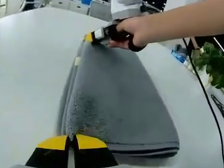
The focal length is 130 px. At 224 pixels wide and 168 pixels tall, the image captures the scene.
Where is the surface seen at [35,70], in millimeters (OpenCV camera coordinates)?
(-128, -23, 187)

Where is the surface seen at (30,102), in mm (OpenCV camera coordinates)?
(-103, 25, 137)

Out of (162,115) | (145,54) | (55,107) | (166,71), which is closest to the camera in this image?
(55,107)

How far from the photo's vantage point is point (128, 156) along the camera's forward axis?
0.445ft

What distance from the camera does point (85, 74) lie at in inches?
7.71

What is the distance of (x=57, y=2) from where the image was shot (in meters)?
2.126

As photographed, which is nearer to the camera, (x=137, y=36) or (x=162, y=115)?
(x=162, y=115)

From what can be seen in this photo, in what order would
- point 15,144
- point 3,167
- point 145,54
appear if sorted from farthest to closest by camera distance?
point 145,54 > point 15,144 > point 3,167

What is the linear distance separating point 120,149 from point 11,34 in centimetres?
37.0

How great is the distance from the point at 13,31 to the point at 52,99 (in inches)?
11.12

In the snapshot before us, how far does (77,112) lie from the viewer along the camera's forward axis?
5.23 inches

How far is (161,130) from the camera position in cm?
16.4

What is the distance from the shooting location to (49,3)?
2135 mm

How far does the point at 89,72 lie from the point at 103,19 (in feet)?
7.743

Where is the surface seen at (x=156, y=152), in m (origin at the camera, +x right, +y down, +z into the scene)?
(0.060, 0.083, 0.137)

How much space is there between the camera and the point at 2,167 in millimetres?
64

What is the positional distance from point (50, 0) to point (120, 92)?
2.931 meters

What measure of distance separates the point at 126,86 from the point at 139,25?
116mm

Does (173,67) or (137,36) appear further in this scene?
(173,67)

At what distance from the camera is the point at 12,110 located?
11.5cm

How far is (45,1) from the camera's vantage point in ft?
6.954

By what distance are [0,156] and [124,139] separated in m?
0.129

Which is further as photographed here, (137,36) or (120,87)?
(137,36)
